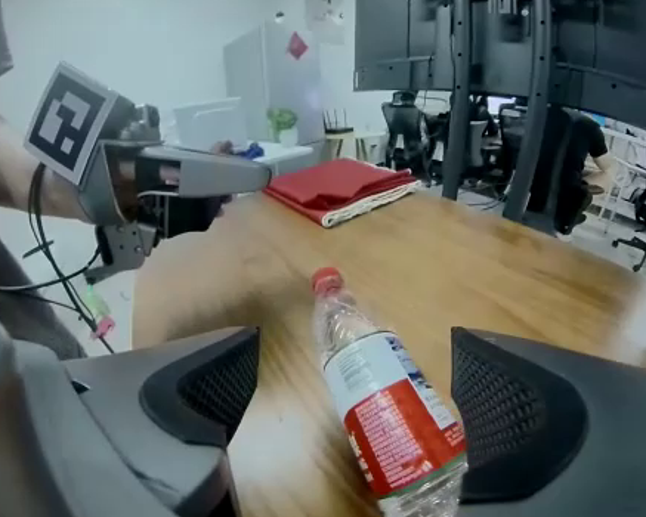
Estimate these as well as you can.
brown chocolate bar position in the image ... Not found
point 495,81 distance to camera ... 403 millimetres
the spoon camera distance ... Not in view
